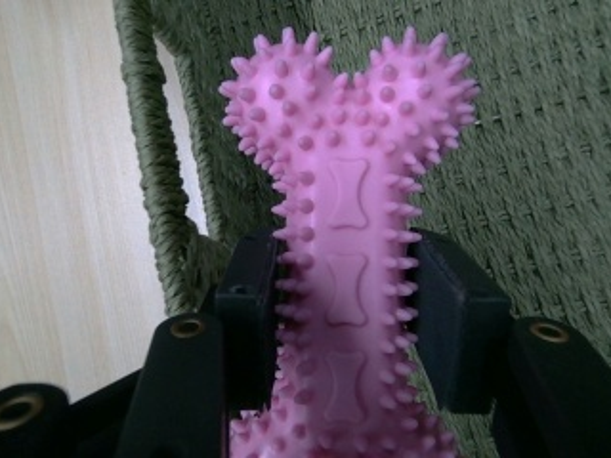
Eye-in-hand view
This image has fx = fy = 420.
1. Pixel column 480, row 195 nearer to the lens than pixel column 461, row 117? Return a boolean.
False
2. What's the spatial distance between pixel column 480, row 195 and pixel column 21, row 258 in centimeters? No need to be exact.
28 cm.
3. Camera-wise, pixel column 21, row 258 or pixel column 251, row 334, which is closer?
Pixel column 251, row 334.
4. Find the depth of pixel column 308, row 348. [centimeters] No need to be exact.
7 cm.
